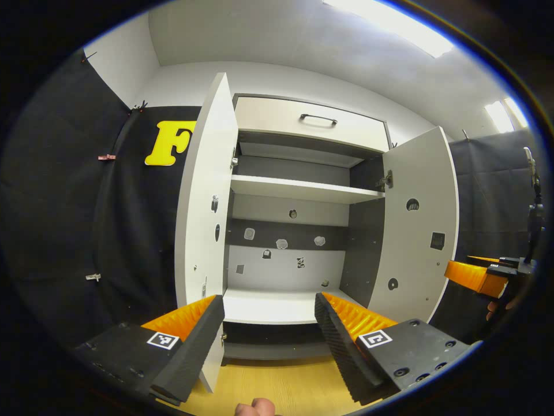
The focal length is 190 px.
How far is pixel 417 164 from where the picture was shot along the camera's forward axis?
1.166 ft

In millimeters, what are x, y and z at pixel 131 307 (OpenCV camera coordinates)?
(-731, 574, 578)

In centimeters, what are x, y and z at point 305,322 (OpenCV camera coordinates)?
(9.2, 39.1, 45.7)

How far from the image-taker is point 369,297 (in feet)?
1.586

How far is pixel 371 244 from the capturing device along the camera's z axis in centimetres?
55.8

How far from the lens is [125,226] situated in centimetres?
64.3

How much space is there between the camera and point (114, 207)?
0.628 meters

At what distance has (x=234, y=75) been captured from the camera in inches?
44.84

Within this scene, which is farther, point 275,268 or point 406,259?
point 275,268

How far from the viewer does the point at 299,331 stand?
0.547m

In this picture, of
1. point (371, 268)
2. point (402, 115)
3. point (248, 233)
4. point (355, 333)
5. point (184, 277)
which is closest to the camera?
point (355, 333)

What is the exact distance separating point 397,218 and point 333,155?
34.6 centimetres

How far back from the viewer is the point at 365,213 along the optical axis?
0.630m

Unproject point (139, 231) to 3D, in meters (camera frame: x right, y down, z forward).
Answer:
(-0.618, 0.121, 0.662)

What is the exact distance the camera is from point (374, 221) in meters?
0.560

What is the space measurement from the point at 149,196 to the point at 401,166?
1.011 m

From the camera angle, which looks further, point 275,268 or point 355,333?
point 275,268

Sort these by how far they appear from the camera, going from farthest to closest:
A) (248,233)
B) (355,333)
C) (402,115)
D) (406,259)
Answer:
(402,115) → (248,233) → (406,259) → (355,333)

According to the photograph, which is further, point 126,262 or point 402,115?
point 402,115

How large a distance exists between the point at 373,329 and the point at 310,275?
0.713m

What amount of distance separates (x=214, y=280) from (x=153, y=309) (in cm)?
67.0

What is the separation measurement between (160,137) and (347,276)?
1.184m

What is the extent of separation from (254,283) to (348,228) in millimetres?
480
